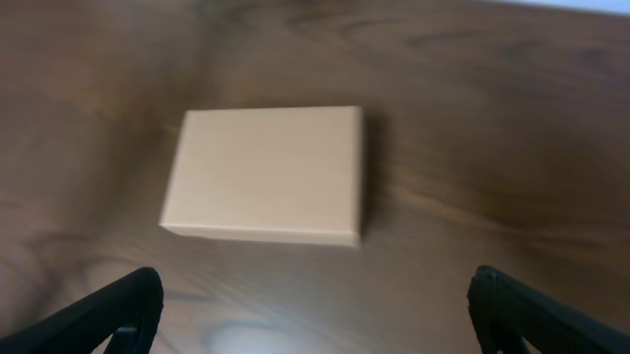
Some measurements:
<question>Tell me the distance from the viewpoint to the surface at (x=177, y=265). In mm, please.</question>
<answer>Depth: 411 mm.</answer>
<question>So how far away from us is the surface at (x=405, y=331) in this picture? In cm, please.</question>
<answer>34.1 cm from the camera.</answer>
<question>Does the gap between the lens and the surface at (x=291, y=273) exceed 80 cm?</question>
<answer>No.</answer>
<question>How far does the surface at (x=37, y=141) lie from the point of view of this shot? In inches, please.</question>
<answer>I'd say 20.7 in.</answer>
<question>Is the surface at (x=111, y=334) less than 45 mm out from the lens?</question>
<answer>No.</answer>
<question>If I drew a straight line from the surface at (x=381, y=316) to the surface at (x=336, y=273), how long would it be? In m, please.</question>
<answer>About 0.067 m.</answer>
